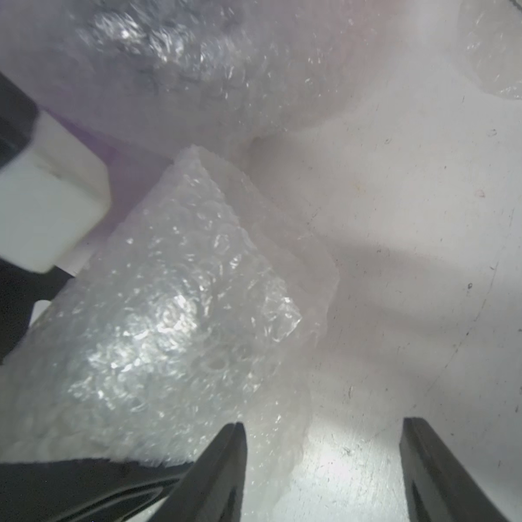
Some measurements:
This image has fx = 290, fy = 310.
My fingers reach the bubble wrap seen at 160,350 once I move 1.9 inches to the left, 0.9 inches up and 0.4 inches forward.
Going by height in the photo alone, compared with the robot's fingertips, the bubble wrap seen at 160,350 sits higher.
